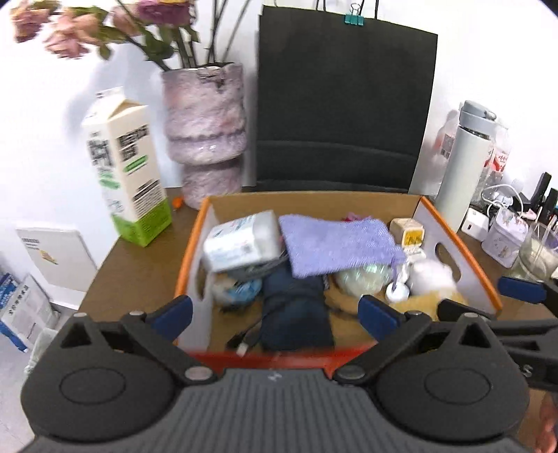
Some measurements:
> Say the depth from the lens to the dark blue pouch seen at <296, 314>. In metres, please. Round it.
approx. 0.25 metres
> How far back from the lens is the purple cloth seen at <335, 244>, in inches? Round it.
approx. 11 inches
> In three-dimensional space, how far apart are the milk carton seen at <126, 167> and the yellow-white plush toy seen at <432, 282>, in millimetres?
approx. 400 millimetres
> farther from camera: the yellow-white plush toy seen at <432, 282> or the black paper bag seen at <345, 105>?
the black paper bag
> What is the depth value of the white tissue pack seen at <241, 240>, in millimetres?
approx. 269 millimetres
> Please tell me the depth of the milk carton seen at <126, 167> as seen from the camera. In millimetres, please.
approx. 289 millimetres
